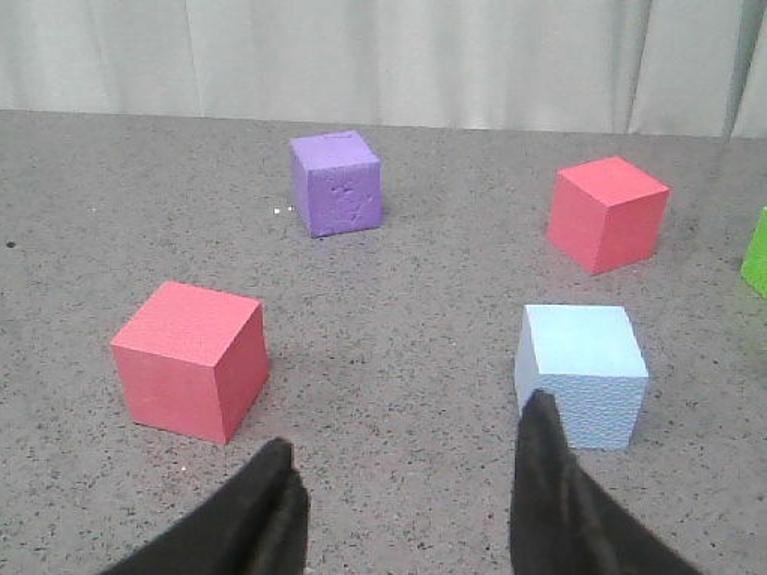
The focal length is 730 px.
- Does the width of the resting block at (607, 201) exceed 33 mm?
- Yes.
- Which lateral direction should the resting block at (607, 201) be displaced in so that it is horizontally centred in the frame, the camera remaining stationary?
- Left.
